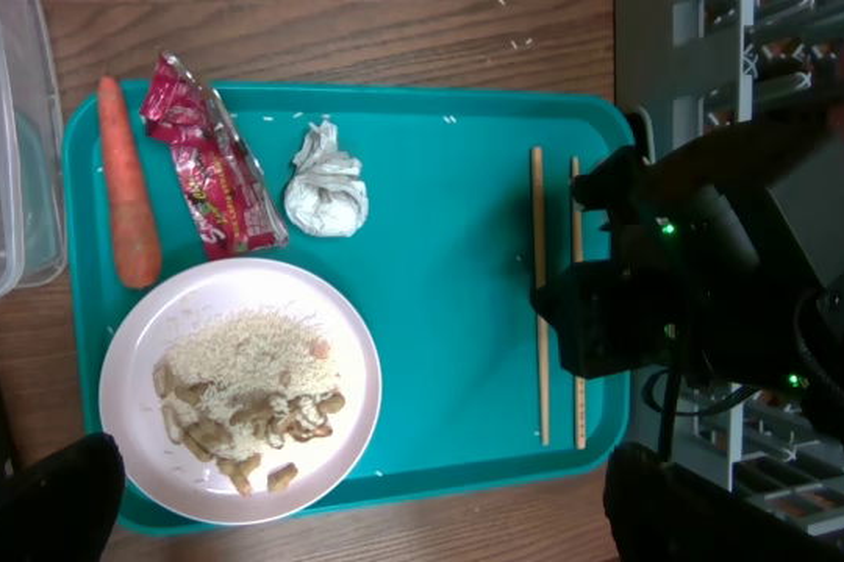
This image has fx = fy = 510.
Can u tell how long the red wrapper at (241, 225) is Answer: About 12.2 centimeters.
